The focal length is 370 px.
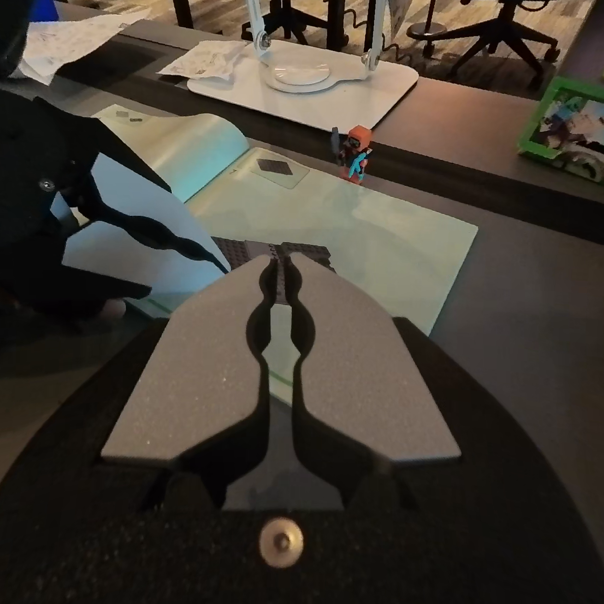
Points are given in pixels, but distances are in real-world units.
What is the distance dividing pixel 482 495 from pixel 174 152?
29.7 centimetres

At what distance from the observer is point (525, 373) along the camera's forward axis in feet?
0.662

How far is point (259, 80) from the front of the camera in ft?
1.316

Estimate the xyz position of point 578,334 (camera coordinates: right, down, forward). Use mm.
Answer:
(151, 17, 215)

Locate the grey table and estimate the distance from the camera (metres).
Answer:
(557, 342), 0.212 metres

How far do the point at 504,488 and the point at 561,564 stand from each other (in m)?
0.011

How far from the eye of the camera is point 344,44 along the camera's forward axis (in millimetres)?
2192

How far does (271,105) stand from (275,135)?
0.165 feet

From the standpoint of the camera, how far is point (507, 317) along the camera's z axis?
0.728 ft

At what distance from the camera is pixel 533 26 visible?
2340 millimetres

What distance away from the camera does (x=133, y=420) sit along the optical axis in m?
0.069

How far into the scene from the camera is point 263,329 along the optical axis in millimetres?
103

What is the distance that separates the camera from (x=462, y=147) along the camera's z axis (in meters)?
0.326

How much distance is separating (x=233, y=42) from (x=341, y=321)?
1.615ft

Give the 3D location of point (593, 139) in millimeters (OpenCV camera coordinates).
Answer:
(210, -120, 277)
